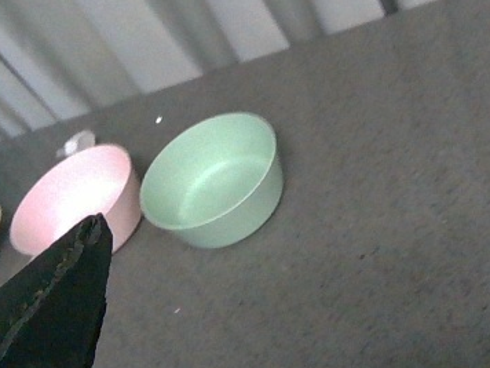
The TCP must translate sideways to align with the green bowl @ <214, 185>, by 59mm left.
Measured from the camera, the green bowl @ <214, 185> is 479mm away.
